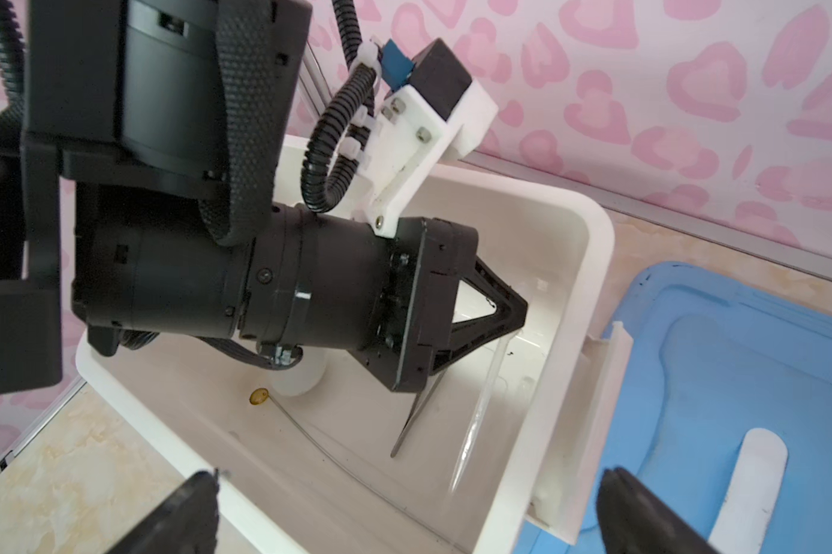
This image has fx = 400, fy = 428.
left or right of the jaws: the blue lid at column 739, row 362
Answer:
right
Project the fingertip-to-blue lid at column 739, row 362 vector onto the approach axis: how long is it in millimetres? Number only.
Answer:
183
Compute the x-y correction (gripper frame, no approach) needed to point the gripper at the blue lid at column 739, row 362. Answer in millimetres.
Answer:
right by 262, down by 118
